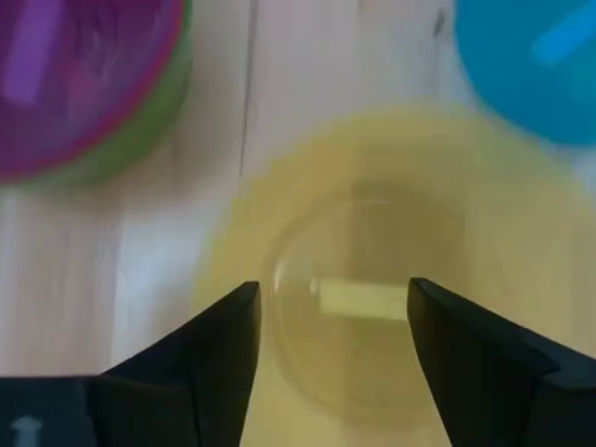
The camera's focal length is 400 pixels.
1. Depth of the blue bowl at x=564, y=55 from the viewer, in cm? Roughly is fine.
17 centimeters
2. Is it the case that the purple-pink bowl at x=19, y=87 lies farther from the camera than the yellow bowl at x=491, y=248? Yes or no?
no
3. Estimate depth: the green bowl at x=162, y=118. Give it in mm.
151 millimeters
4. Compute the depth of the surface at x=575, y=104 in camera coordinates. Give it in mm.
164 millimeters
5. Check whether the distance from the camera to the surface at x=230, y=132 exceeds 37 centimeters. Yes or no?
no
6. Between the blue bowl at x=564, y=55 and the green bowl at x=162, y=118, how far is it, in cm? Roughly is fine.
16 centimeters
